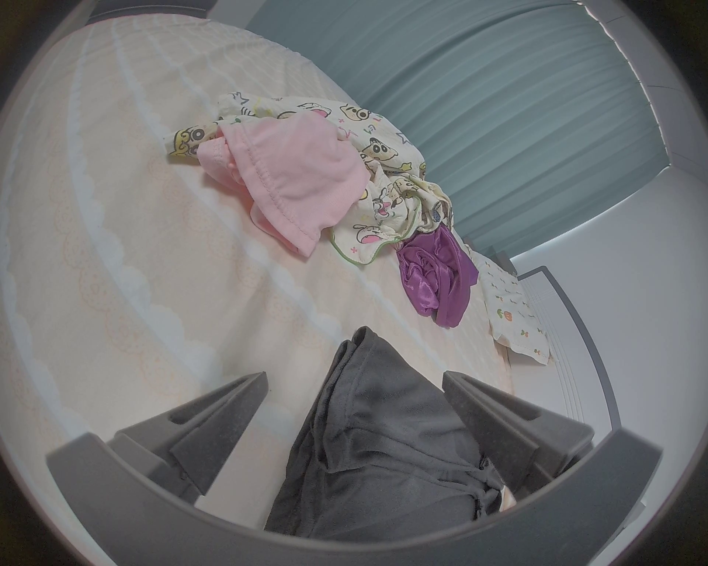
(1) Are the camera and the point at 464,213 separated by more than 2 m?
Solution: no
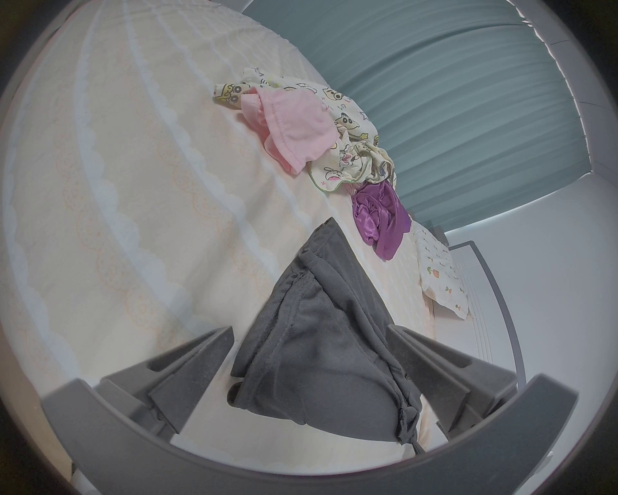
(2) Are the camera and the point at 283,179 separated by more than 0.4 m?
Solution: no
